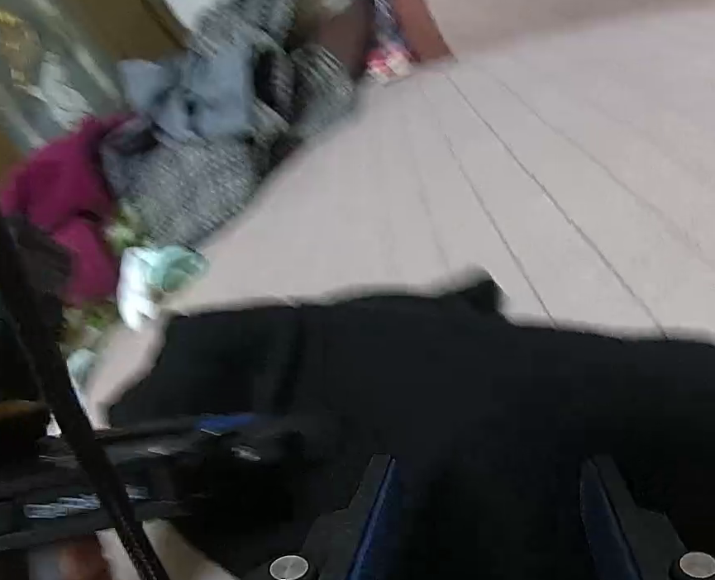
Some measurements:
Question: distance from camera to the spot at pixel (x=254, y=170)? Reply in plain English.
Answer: From the lens, the spot at pixel (x=254, y=170) is about 61.4 centimeters away.

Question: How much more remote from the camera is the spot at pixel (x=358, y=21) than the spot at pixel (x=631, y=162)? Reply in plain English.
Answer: How much farther the spot at pixel (x=358, y=21) is than the spot at pixel (x=631, y=162) from the camera: 45.9 centimeters.

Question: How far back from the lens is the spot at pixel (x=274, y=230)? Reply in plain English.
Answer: From where the picture was taken, the spot at pixel (x=274, y=230) is about 48.1 centimeters away.

